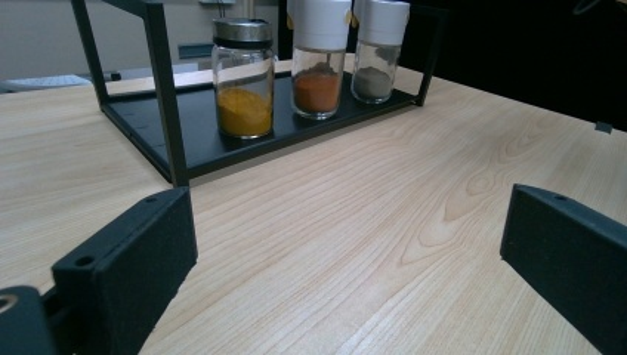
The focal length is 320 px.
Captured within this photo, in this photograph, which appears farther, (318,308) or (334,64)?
(334,64)

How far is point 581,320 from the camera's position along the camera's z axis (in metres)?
0.07

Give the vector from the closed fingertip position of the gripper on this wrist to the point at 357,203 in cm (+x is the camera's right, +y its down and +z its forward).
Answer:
(2.8, 1.5, 16.7)

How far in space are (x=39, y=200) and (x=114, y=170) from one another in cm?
5.8

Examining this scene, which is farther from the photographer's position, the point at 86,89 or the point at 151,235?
the point at 86,89

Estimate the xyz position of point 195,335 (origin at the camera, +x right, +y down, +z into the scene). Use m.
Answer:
(-0.061, 0.082, 0.166)

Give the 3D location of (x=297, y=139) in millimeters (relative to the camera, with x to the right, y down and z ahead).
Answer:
(-18, -43, 363)

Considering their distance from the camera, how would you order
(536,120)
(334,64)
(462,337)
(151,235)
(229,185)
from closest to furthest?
1. (151,235)
2. (462,337)
3. (229,185)
4. (334,64)
5. (536,120)

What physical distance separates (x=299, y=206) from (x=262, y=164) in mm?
73

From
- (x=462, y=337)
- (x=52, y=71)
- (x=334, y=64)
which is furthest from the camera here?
(x=52, y=71)

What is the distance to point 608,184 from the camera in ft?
1.19

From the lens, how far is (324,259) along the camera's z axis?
8.68 inches

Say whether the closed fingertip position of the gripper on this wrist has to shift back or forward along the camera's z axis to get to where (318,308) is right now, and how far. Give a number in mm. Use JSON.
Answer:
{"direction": "forward", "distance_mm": 74}

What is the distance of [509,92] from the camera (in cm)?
82.1

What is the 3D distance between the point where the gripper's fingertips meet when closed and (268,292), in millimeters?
107

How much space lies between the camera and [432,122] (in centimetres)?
47.0

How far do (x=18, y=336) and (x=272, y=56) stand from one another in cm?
31.4

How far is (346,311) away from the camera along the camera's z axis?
0.19m

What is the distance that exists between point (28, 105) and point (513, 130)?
0.64m

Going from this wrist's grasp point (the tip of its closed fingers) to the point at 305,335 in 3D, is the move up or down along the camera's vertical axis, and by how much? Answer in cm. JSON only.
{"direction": "down", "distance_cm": 7.7}

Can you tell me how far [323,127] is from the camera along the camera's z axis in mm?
381

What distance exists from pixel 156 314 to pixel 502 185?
0.35 meters

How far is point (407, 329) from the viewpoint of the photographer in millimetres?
182

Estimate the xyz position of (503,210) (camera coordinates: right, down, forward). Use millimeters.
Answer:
(175, 30, 294)

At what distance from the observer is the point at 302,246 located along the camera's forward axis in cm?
22.9

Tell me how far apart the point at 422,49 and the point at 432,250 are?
0.83 meters

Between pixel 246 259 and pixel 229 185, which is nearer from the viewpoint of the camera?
pixel 246 259
